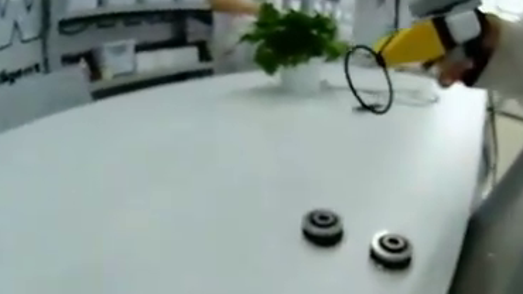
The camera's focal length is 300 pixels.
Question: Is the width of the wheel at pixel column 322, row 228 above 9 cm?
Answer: no

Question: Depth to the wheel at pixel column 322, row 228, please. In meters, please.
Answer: 0.29 m

